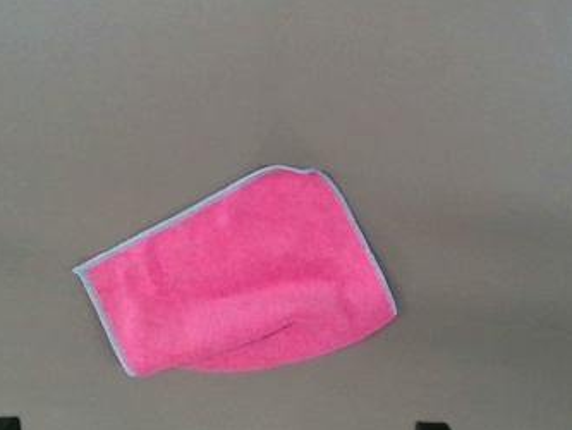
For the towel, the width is 158 millimeters.
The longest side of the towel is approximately 242 millimeters.
